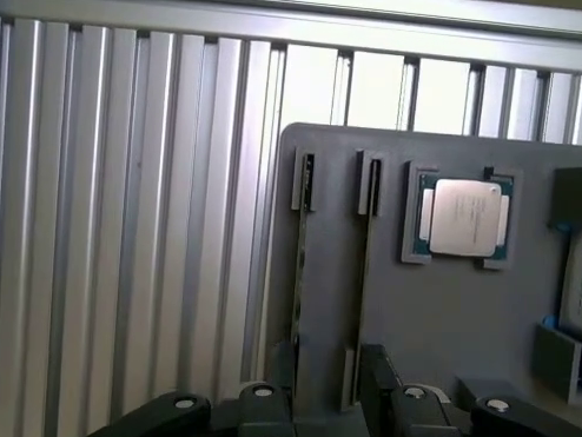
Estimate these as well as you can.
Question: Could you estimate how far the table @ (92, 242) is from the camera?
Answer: about 281 mm

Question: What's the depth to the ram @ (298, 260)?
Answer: about 248 mm

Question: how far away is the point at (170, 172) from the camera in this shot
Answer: about 280 mm

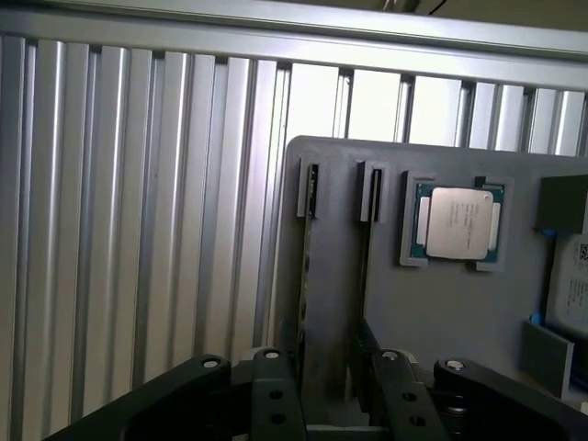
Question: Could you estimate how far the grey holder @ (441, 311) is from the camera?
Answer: about 231 mm

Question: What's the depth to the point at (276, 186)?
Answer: about 236 mm

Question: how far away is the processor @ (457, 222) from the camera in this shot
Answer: about 214 mm

